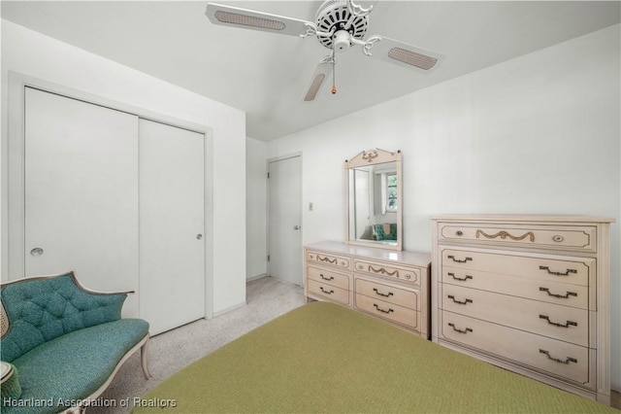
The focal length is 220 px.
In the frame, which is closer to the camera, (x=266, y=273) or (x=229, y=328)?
(x=229, y=328)

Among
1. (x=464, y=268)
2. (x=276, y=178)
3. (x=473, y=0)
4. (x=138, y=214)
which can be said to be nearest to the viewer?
(x=473, y=0)

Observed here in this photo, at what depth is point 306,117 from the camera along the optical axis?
3059 mm

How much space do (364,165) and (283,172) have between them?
1.57 meters

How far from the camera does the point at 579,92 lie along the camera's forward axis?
1.67 m

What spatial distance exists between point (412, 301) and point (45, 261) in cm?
296

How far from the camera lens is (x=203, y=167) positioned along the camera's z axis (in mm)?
2562

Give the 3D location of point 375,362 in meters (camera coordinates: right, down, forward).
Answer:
(0.28, 0.67, 0.96)

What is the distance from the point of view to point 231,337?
2.19 meters

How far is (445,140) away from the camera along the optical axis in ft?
7.40

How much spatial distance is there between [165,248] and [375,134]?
8.80ft

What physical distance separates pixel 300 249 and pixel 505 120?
9.53ft

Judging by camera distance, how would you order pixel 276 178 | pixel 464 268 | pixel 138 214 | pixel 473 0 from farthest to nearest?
1. pixel 276 178
2. pixel 138 214
3. pixel 464 268
4. pixel 473 0

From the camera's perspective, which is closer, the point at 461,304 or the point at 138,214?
the point at 461,304

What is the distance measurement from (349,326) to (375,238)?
63.9 inches

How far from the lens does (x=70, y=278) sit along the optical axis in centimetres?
154

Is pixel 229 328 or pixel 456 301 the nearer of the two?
pixel 456 301

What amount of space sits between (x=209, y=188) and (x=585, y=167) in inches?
131

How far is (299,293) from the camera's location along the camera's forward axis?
11.0 feet

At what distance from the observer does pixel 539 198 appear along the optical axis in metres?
1.80

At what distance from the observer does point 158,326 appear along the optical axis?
2254mm

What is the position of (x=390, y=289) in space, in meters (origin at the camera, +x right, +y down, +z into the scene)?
(0.77, 0.79, 2.16)

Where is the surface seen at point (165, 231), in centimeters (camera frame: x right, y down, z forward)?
(-149, 25, 230)
